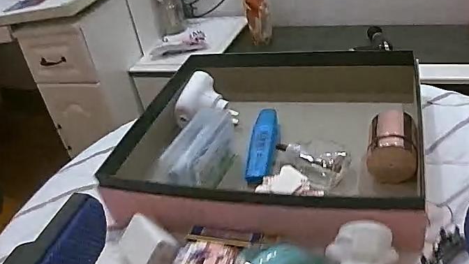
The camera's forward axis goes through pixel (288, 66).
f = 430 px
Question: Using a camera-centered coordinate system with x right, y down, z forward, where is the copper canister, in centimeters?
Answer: (9.5, 5.4, 35.8)

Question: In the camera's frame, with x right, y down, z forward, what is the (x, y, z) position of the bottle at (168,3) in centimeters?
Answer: (-40.6, -26.0, 149.5)

